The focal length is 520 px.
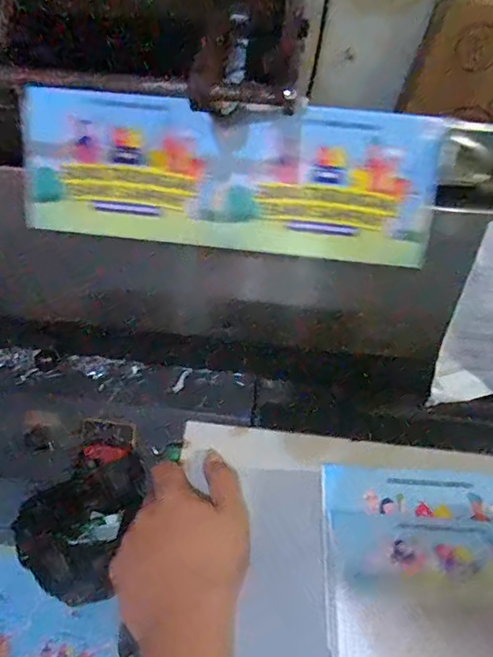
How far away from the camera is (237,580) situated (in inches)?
14.27

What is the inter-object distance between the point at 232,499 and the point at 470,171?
0.300 m

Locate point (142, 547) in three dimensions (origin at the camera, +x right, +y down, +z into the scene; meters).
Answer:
(-0.072, 0.152, 0.358)

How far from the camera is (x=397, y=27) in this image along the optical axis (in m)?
0.848

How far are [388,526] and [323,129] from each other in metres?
0.283

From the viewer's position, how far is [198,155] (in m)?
0.396

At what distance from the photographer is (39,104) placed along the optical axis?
15.18 inches

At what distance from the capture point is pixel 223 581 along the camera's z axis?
1.183 feet

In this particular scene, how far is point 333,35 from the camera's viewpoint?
2.919 ft

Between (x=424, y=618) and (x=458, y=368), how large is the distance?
251 mm

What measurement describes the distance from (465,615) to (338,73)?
2.866ft

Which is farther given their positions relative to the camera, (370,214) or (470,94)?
(470,94)

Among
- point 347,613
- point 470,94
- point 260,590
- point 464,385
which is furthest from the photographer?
point 470,94

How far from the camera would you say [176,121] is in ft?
1.270

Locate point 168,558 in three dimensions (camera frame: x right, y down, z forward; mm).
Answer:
(-54, 160, 359)

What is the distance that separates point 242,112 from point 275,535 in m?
0.314

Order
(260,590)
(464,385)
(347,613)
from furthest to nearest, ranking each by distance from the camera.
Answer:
(464,385)
(260,590)
(347,613)

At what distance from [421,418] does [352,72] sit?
670 millimetres

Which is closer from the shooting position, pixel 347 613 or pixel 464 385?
pixel 347 613

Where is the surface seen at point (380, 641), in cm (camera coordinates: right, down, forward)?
(8.0, 18.6, 30.7)

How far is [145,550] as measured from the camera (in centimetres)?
35.8

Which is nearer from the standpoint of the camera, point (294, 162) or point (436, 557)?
point (436, 557)

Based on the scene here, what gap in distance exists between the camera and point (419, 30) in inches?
32.81
